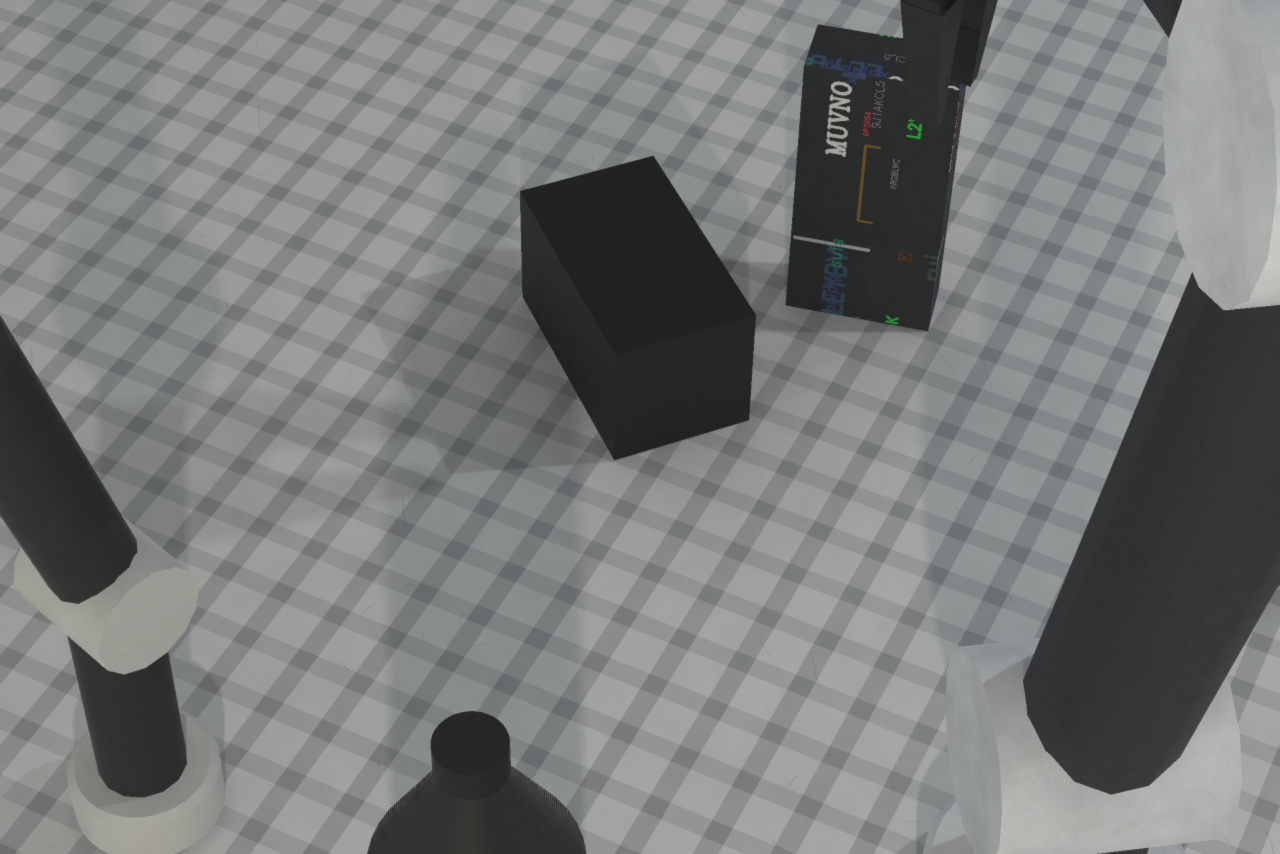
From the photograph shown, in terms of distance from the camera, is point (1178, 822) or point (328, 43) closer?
point (1178, 822)

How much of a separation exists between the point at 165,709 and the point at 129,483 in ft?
0.84

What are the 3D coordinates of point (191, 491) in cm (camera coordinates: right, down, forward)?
(-25.5, 3.7, 149.4)

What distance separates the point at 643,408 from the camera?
1492 mm

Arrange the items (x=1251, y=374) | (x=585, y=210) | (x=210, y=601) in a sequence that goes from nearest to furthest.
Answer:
(x=1251, y=374)
(x=210, y=601)
(x=585, y=210)

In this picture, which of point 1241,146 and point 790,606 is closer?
point 1241,146

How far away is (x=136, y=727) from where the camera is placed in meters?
1.27

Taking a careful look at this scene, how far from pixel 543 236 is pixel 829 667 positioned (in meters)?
0.31

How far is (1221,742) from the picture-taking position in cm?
116.3

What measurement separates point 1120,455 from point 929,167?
53.7cm

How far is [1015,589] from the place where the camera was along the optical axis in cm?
145.3

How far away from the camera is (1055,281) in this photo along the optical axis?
1624 mm

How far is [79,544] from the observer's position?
1.16m

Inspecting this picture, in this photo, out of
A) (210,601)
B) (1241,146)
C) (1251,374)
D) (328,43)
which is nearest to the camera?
(1241,146)

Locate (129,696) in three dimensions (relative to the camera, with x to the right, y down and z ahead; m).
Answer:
(-0.242, 0.128, 1.248)

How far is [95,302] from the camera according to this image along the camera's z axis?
1599 mm

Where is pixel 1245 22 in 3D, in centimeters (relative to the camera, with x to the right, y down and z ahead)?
(17.6, -11.7, 76.2)

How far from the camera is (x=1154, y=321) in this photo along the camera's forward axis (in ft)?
5.25

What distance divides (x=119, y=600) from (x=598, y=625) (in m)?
0.33

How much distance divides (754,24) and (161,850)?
755 millimetres

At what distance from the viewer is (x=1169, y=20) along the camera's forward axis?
88.2 centimetres

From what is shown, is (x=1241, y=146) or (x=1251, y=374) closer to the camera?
(x=1241, y=146)
